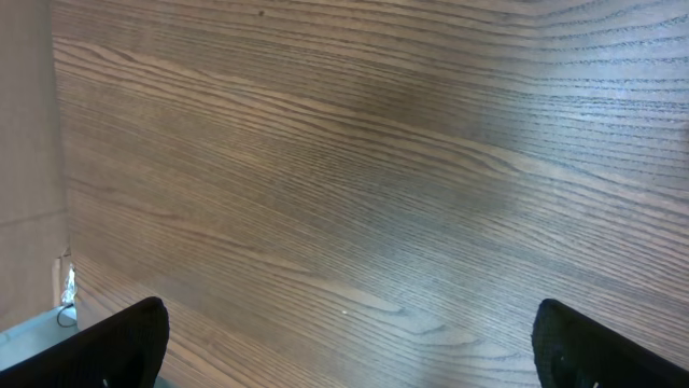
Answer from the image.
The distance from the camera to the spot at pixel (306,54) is 29 cm.
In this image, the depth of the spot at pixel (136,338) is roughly 8 cm.
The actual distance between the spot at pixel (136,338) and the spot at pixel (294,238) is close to 27 cm.
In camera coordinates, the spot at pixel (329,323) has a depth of 36 cm.
